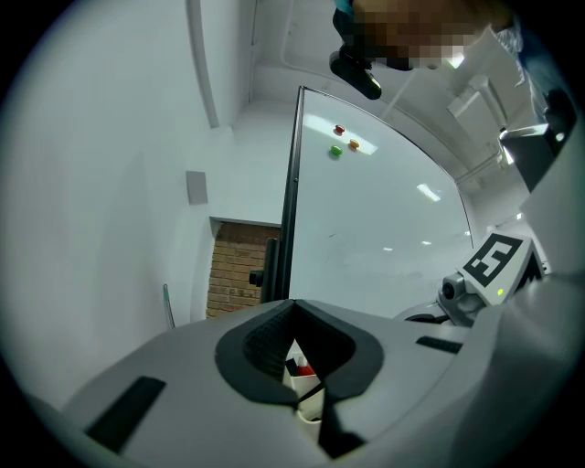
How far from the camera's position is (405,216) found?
11.28 inches

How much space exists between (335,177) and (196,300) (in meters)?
1.010

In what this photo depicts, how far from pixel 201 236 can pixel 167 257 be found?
0.790 ft

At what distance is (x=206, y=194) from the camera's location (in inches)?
31.07

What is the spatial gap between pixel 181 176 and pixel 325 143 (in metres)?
0.850

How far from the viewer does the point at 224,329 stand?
0.182 feet

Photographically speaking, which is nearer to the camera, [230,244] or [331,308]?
[331,308]

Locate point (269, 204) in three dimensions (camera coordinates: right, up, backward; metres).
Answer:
(-0.168, 0.218, -0.967)

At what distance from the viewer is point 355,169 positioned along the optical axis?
280 mm

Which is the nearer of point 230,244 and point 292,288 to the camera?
point 292,288

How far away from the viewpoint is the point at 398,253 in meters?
0.252

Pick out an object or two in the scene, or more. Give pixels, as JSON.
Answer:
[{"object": "box", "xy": [306, 395]}]

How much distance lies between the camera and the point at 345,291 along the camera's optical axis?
0.206 metres

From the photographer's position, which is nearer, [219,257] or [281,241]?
[281,241]

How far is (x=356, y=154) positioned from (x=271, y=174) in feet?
2.764

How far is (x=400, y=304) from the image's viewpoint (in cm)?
22.6

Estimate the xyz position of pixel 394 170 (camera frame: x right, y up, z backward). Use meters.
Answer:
(0.294, 0.186, -0.326)

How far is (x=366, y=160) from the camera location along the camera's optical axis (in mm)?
300
